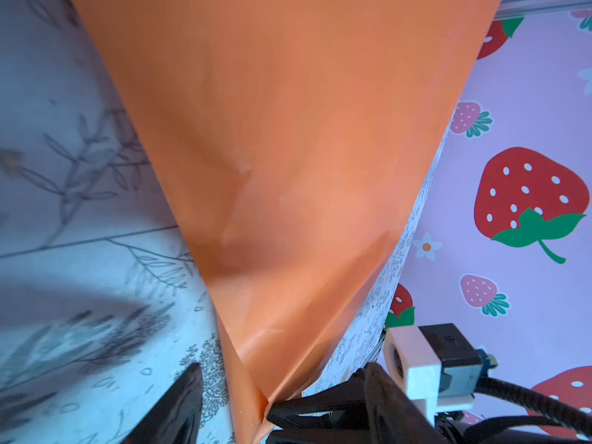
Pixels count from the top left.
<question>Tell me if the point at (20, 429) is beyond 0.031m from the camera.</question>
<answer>Yes.</answer>
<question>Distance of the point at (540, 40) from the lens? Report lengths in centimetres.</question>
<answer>52.5cm.</answer>
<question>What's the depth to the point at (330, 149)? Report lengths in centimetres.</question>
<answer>11.8cm.</answer>
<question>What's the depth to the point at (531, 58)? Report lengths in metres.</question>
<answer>0.530m.</answer>
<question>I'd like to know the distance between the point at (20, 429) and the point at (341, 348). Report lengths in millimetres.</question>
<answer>331mm.</answer>
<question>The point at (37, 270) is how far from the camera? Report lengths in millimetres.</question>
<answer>62mm.</answer>
